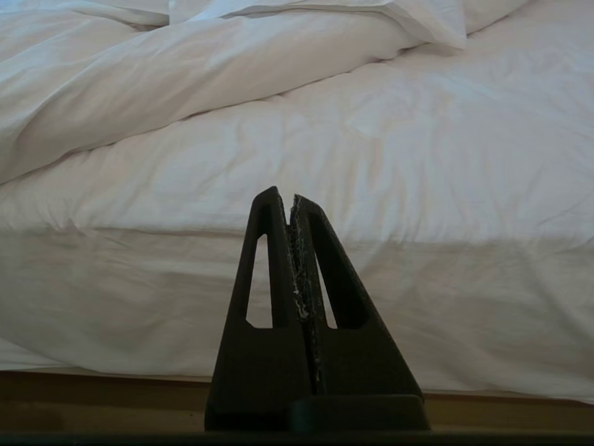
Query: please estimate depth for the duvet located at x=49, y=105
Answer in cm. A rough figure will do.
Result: 33
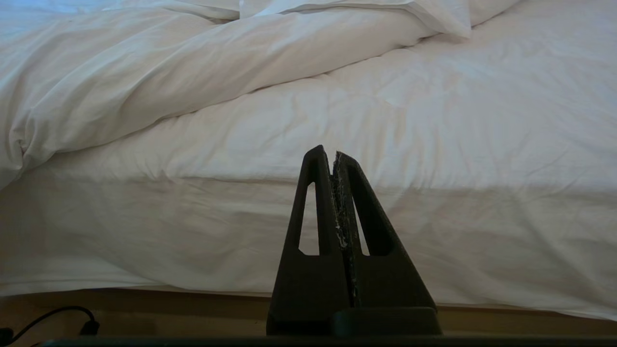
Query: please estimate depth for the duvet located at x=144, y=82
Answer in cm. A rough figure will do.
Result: 35
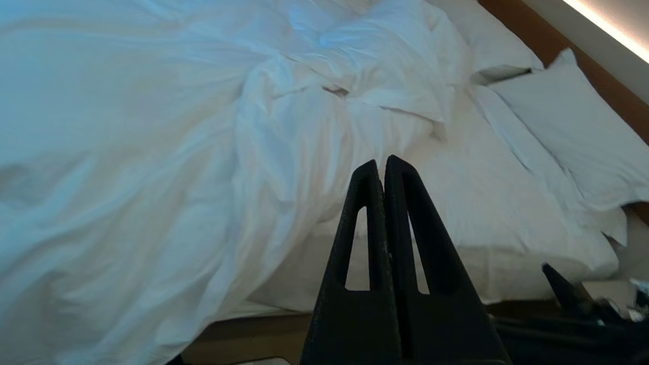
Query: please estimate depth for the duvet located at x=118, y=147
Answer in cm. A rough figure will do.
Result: 45
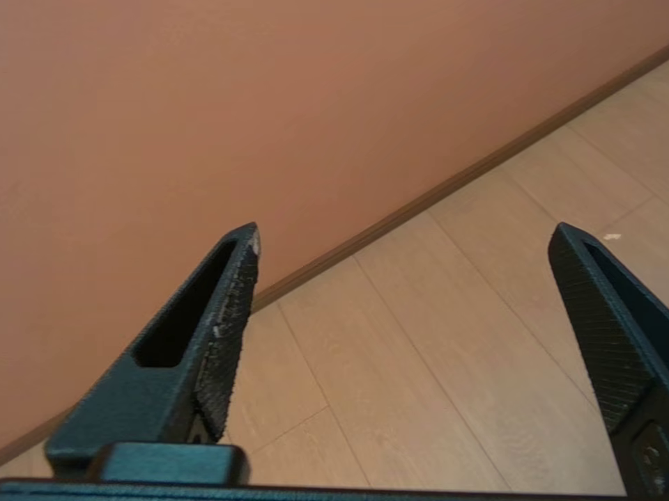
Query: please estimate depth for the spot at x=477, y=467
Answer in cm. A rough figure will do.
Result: 75
